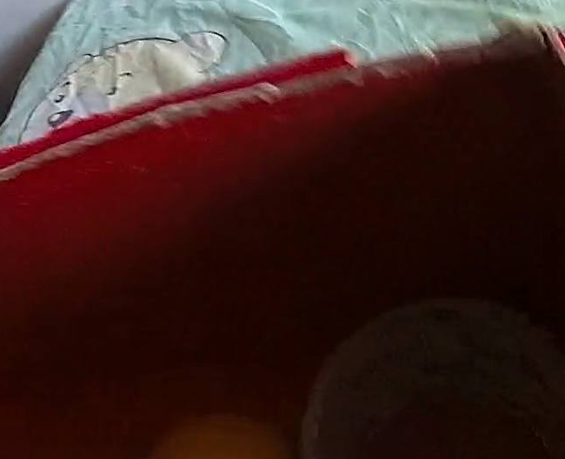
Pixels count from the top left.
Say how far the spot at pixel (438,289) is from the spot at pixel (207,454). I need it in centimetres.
9.4 cm
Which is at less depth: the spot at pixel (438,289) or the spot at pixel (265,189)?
the spot at pixel (265,189)
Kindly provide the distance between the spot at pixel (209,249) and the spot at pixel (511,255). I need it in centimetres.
9.7 cm
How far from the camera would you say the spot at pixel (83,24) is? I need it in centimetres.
51.9 cm
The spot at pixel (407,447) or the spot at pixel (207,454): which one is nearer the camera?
the spot at pixel (207,454)
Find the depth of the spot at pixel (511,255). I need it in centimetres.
20.0 cm
